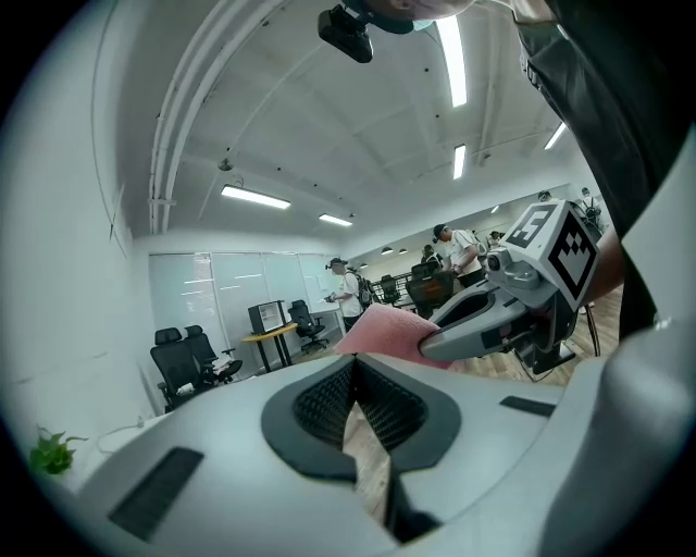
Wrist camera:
What's the range from the camera to the spot at 333,244? [m] Answer in a sentence. Answer: The estimated depth of the spot at 333,244 from the camera is 6.09 m.
the spot at 340,195 vs the spot at 299,139, which is further away
Answer in a sentence. Answer: As for the spot at 340,195 and the spot at 299,139, the farther away is the spot at 340,195.
The spot at 312,263 vs the spot at 258,182: how much deeper into the scene is the first? [m] Answer in a sentence. Answer: From the camera, the spot at 312,263 is more distant than the spot at 258,182 by 2.13 m.
Where along the depth axis is the spot at 234,219, counting from the camera? [m] Answer in a sentence. Answer: Relative to the camera, the spot at 234,219 sits at a depth of 3.06 m.
Camera distance of the spot at 298,234? [m] Answer in a sentence. Answer: The spot at 298,234 has a depth from the camera of 4.67 m.
need distance the spot at 340,195 to the spot at 312,263
[m] Answer in a sentence. Answer: The spot at 340,195 and the spot at 312,263 sit about 2.20 m from each other.
I'm wondering how far the spot at 298,234 is from the spot at 234,219. [m] Answer in a sentence. Answer: Measured point to point, the spot at 234,219 and the spot at 298,234 are 1.90 m apart.
